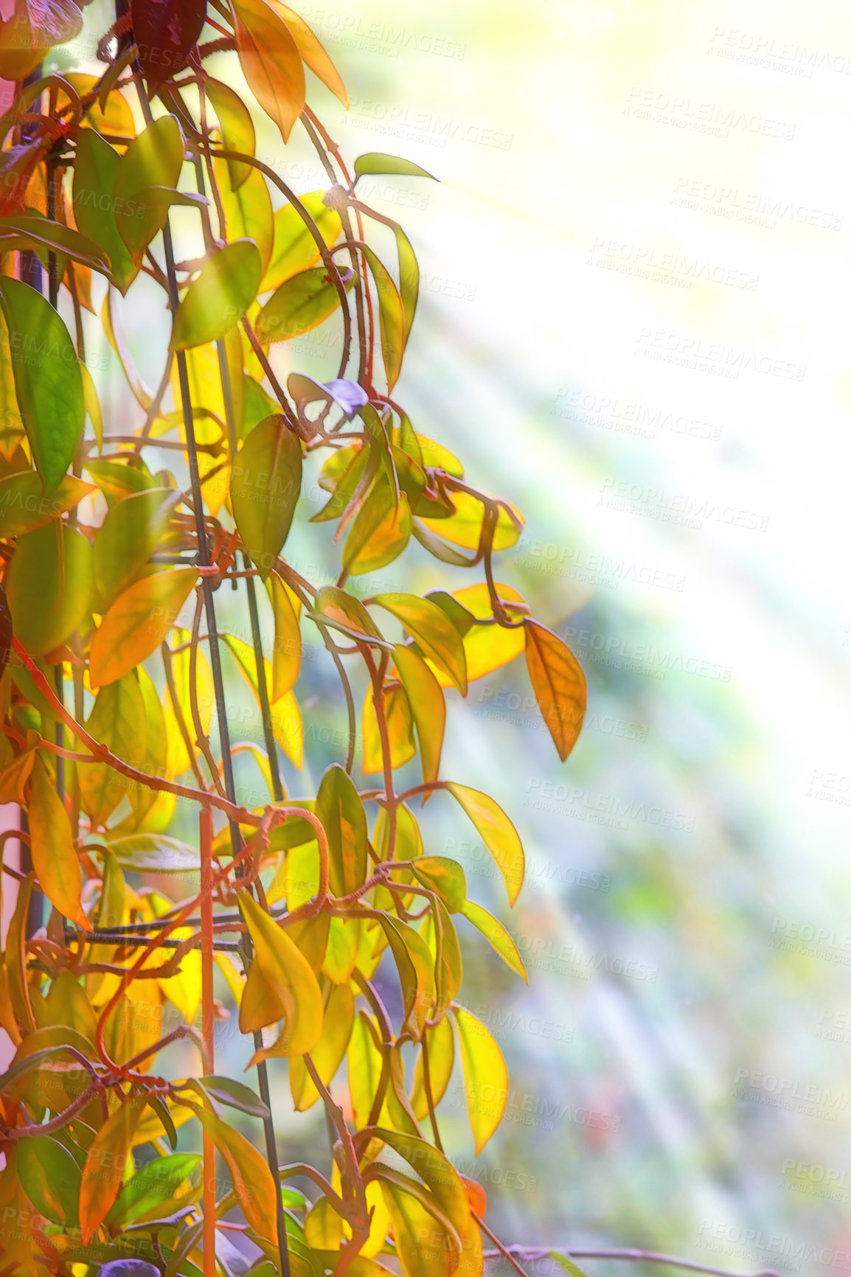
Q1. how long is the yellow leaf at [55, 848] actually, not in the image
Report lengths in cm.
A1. 7.6 centimetres

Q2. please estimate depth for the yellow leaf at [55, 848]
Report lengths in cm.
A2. 57.9 centimetres

